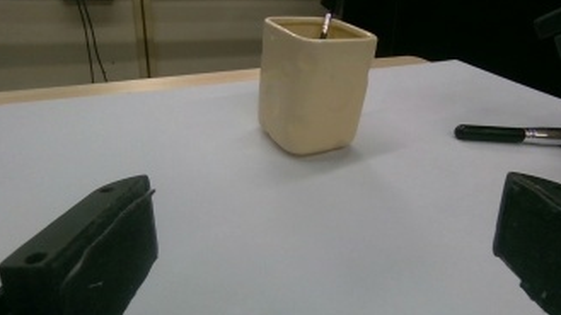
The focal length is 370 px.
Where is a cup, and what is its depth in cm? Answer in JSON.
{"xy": [316, 84], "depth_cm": 30.2}
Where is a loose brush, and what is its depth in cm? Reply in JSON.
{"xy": [524, 135], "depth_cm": 41.3}
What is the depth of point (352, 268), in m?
0.236
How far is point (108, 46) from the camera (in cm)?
135.6
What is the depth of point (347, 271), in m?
0.232
